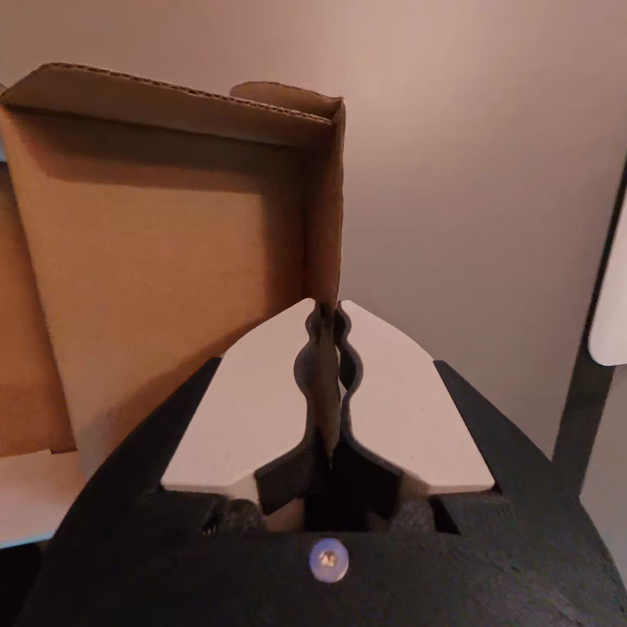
Measured in 3D, the distance from point [142, 203] to the lid at [152, 272] is 24 millimeters.
From where the picture was taken, point [522, 397] is about 255 millimeters away.
The depth of point [410, 214] exceeds that of point [374, 317] by 84 millimeters.
The vector from point [410, 214] to point [522, 397] has a length of 173 millimeters.
The range from the camera to the lid at [152, 272] is 127 millimeters.
The camera sees point [59, 482] at a depth of 155 millimeters.
